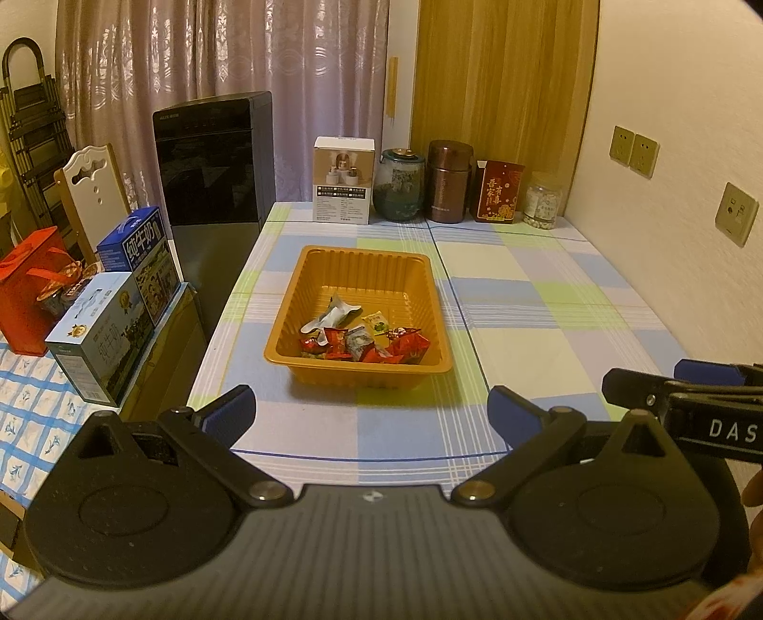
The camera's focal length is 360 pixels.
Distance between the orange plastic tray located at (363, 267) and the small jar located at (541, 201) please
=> 56.4 centimetres
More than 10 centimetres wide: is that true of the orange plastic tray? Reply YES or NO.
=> YES
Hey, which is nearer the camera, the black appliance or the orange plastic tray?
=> The orange plastic tray
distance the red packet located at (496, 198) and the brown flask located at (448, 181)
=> 13.9 centimetres
